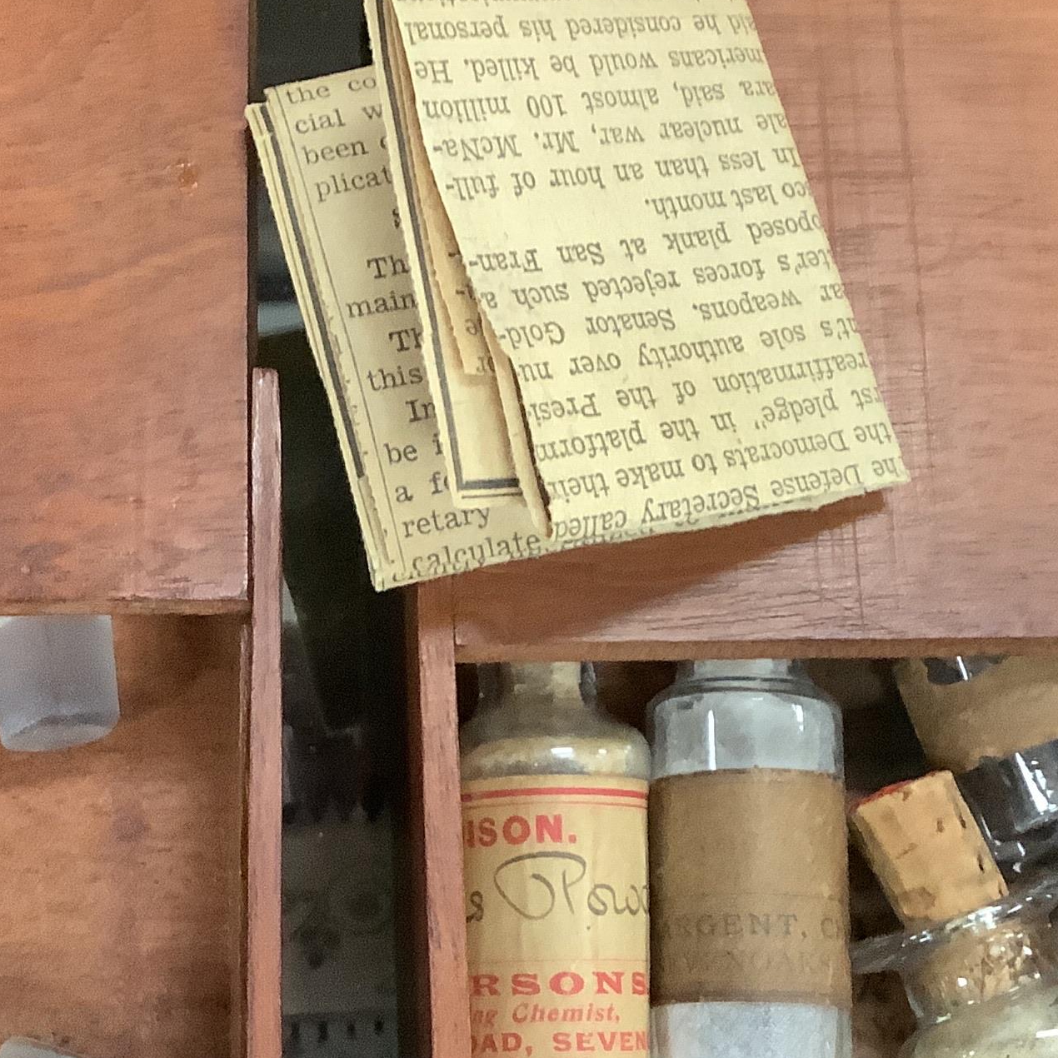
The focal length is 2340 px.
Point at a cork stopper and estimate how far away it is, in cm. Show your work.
Pixel: (926, 850)
Opposite edges: (883, 791), (970, 910)
Apparent size = √((970 - 883)² + (910 - 791)²) = 147 px
Physical size ≈ 1.7 cm
Depth = focal length × physical size / apparent size = 2340 × 1.7 / 147 = 27.1 cm
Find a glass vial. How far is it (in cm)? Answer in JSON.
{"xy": [554, 951], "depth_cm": 25.4}
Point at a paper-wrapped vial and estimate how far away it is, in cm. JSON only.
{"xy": [747, 951], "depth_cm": 26.0}
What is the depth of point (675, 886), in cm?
26.6
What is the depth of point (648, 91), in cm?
25.0
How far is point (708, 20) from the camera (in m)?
0.257
